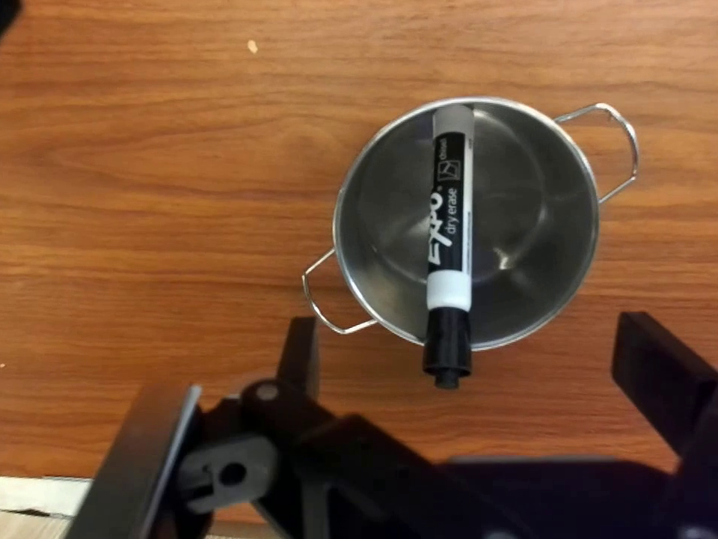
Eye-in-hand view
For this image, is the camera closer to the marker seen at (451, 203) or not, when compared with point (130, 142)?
yep

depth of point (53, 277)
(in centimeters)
29.9 cm

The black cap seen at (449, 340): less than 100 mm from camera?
nope

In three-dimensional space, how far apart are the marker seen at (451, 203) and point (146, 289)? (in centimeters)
17.4 cm

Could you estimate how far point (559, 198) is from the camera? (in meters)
0.227 m

